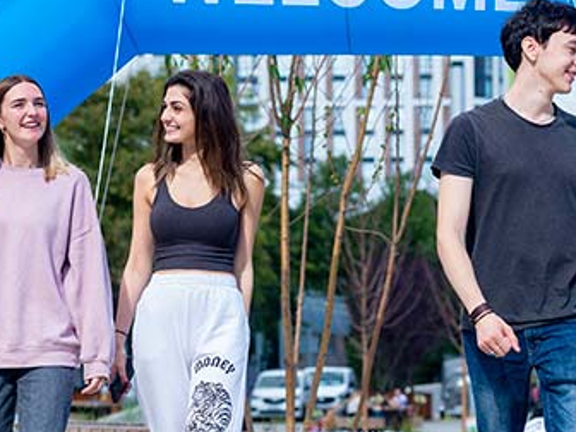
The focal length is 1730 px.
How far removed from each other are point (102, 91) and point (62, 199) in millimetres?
32165

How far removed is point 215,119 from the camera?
19.1 ft

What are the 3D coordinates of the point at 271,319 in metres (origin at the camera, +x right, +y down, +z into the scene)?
(-0.55, 3.48, 58.26)

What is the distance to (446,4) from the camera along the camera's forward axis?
8754 mm

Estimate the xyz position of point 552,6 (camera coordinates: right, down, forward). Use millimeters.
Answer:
(861, -684, 5615)

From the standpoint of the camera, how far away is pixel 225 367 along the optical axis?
561 cm

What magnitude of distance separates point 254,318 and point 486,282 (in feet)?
161

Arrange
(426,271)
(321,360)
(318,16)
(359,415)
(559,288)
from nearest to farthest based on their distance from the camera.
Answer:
1. (559,288)
2. (318,16)
3. (321,360)
4. (359,415)
5. (426,271)

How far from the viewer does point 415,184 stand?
1230 cm

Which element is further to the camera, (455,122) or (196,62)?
(196,62)

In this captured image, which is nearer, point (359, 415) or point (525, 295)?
point (525, 295)

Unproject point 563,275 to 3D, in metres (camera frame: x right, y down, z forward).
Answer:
(0.86, 0.18, 5.34)

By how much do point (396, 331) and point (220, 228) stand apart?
53956 millimetres

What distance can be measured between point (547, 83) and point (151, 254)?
1431 millimetres

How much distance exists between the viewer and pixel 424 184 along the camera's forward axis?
232 ft

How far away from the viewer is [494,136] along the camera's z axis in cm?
546

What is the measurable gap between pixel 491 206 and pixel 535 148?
24cm

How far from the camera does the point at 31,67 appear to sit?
8.71 meters

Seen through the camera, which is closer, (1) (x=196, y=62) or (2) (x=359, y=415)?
(1) (x=196, y=62)

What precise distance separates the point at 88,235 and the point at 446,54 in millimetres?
3825

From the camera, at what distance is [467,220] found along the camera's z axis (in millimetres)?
5438

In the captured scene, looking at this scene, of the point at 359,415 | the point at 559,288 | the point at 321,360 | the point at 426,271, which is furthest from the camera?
the point at 426,271

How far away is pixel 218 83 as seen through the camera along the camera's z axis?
590 cm
